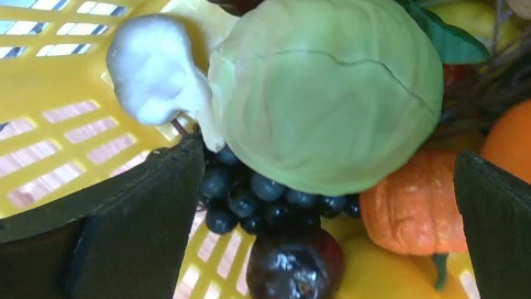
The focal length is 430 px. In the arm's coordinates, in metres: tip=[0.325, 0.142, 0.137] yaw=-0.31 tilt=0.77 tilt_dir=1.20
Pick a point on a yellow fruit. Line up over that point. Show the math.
Yellow fruit: pixel (474, 17)
Spot straight below the gripper: (326, 153)
Error right in the picture ≈ 0.073 m
Error up in the picture ≈ 0.055 m
Picture right, in the arm's axes = (cos(yaw), sin(yaw)) = (cos(-0.31), sin(-0.31)) = (0.952, -0.305)
Picture up, in the arm's axes = (-sin(yaw), cos(yaw)) = (0.305, 0.952)
Move = error right * picture right + error up * picture up = 0.073 * (0.952, -0.305) + 0.055 * (0.305, 0.952) = (0.086, 0.030) m
Goal = tip + move = (0.325, 0.142) + (0.086, 0.030) = (0.411, 0.172) m
Distance to move = sqrt(0.086^2 + 0.030^2) = 0.091 m
Lined up to begin with (within 0.02 m)? 0.091 >= 0.02, so no
